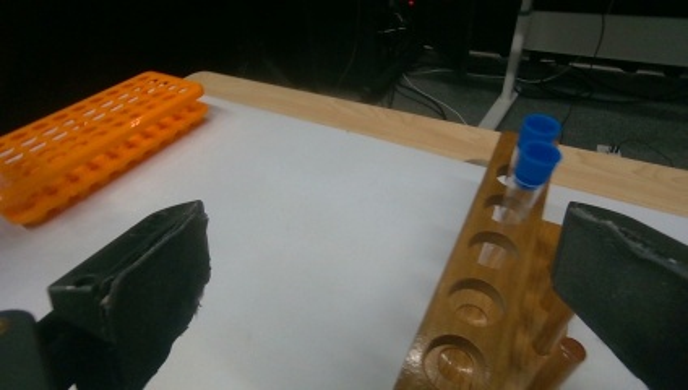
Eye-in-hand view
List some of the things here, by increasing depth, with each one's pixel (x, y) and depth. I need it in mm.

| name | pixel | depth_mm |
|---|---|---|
| wooden test tube rack | [494, 319] | 148 |
| test tube with blue cap | [536, 161] | 152 |

